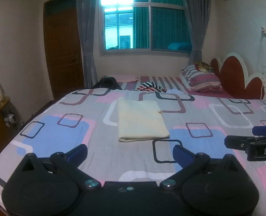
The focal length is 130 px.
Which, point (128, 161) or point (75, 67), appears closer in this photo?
point (128, 161)

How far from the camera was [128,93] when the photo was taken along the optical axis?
0.849m

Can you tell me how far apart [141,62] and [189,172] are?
2.325 meters

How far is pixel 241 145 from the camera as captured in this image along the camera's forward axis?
0.445ft

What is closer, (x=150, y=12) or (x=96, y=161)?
(x=96, y=161)

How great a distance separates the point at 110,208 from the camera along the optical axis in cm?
4.2

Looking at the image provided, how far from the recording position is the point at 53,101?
102.57 inches

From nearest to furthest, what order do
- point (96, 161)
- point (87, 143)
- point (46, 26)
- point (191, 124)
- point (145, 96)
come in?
point (96, 161) → point (87, 143) → point (191, 124) → point (145, 96) → point (46, 26)

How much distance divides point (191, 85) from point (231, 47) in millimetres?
978

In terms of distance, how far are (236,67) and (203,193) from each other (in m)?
2.007

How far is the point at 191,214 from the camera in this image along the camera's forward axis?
37mm

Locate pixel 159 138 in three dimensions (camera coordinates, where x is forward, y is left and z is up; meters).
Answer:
(0.463, -0.095, -0.109)

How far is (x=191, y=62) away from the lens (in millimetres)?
2122

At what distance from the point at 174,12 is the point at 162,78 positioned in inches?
51.12

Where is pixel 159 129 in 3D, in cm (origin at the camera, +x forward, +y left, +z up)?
(50.3, -10.2, -8.1)

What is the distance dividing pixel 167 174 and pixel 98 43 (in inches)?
92.52

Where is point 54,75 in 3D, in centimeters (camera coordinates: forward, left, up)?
(233.8, 162.7, 70.2)

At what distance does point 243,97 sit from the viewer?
4.063 feet

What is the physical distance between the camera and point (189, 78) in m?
1.771

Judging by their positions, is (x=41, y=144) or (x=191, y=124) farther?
(x=191, y=124)

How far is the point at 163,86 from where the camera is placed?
1815 mm

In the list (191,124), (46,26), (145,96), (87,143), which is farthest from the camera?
(46,26)

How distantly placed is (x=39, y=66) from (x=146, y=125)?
2696 mm
